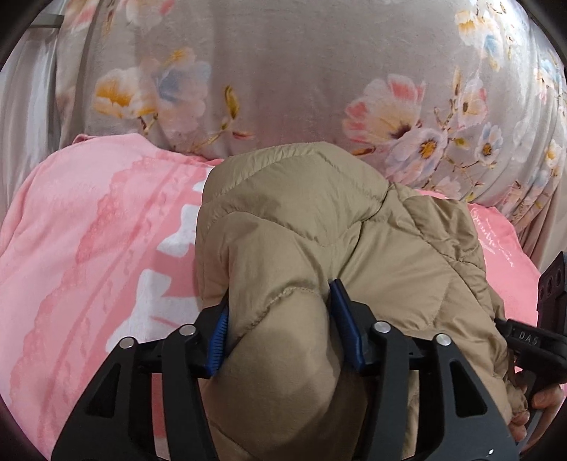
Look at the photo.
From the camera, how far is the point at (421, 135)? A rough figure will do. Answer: Approximately 0.40 m.
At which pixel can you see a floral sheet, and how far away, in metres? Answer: (301, 71), 0.31 m
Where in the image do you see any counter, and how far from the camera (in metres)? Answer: No counter visible.
